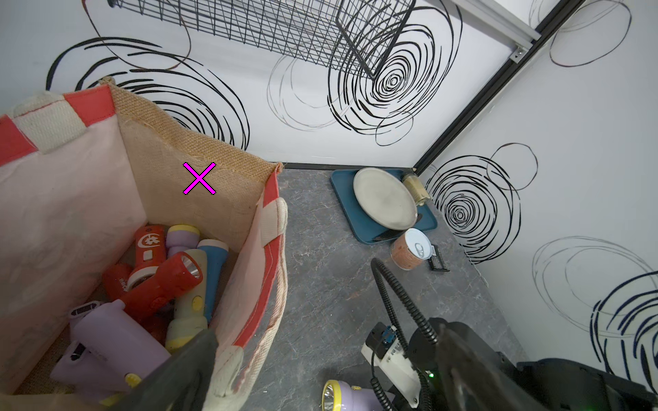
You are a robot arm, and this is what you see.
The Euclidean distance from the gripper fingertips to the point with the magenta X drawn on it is 23.7 cm.
